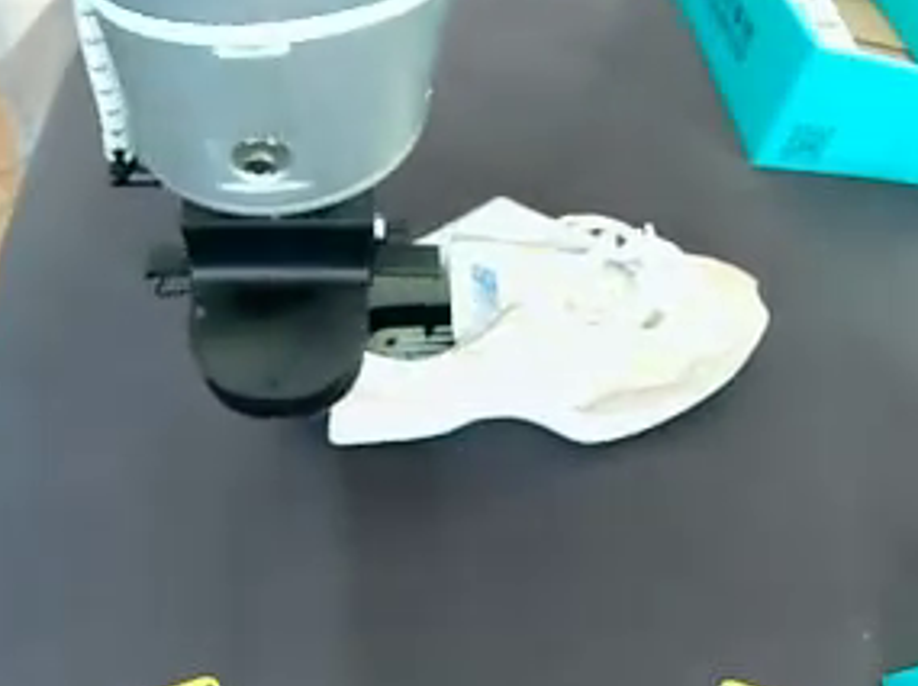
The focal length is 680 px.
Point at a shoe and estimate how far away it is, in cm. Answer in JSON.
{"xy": [594, 330], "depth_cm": 34.9}
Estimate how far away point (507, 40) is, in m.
0.543
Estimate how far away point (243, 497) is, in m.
0.405
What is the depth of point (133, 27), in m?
0.119
